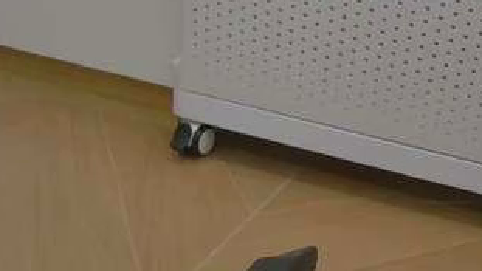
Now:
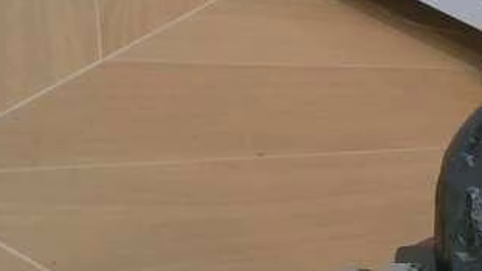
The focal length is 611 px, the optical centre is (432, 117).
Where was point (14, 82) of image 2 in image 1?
out of view
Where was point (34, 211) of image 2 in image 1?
out of view
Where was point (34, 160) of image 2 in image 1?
out of view
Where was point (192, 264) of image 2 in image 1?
out of view
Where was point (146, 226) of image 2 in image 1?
out of view
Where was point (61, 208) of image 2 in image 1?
out of view
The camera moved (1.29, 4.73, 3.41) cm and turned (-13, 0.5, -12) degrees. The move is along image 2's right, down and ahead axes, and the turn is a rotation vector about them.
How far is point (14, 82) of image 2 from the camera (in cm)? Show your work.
Match in image 1: out of view, so can't triangulate
Estimated depth ≈ 50.0 cm
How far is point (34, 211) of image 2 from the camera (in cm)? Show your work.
Match in image 1: out of view, so can't triangulate
Estimated depth ≈ 41.8 cm
